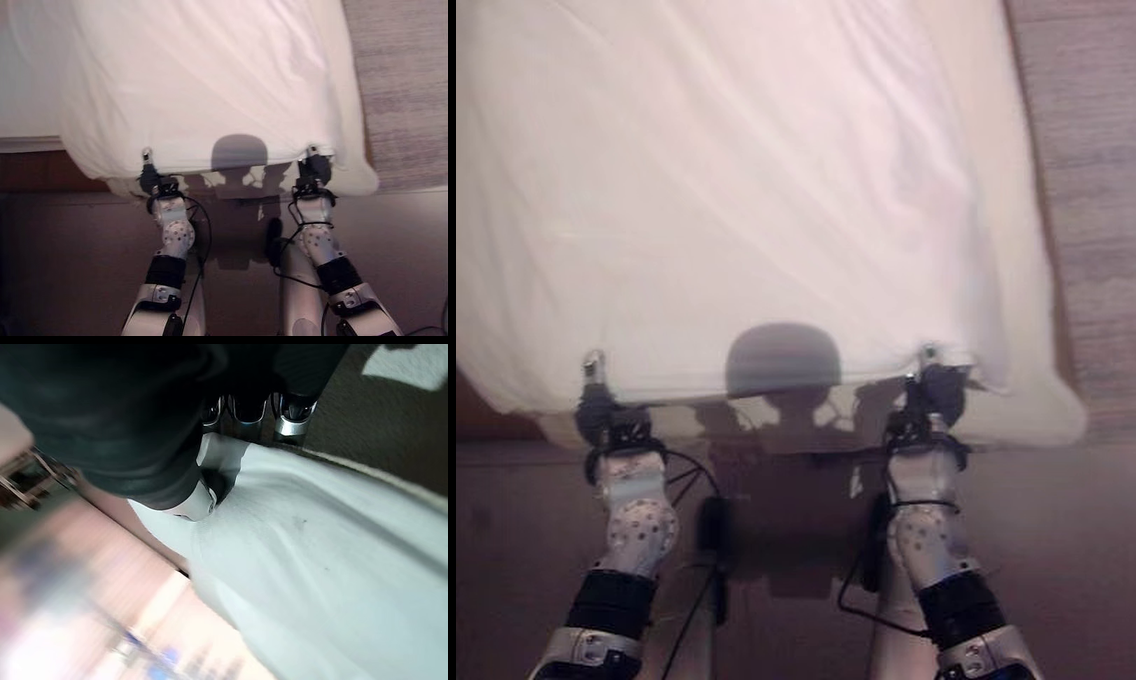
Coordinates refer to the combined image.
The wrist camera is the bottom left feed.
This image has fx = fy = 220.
1. How much further away from here is point (132, 651) than point (321, 365)? Give it in centimeters. Number only.
125.2
2. Depth estimate for point (101, 485), please. Give it in centimeters. Number only.
8.8
3. If I drew a straight line from point (132, 651) to point (127, 656), how long would it be? Give it in centimeters. Number only.
3.6
4. Is point (74, 458) at a shallower depth than point (127, 656)?
Yes
5. How far is point (137, 464) from me, looking through this camera? Give it in centimeters. Number only.
7.9
6. Less than 3cm from the camera: is that where point (185, 364) is?
No
